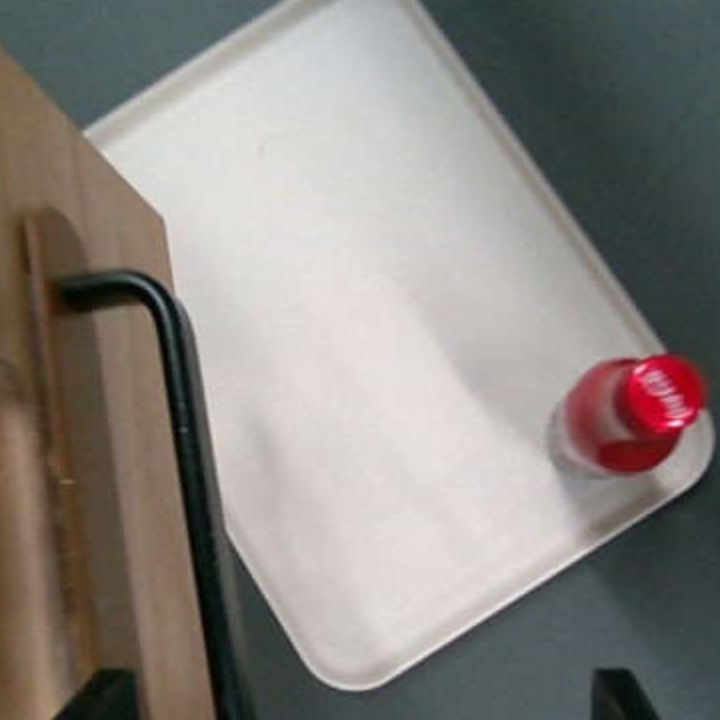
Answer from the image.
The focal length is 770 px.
* **the handle at pixel 101,289 distance (gripper tips):** 4.5 inches
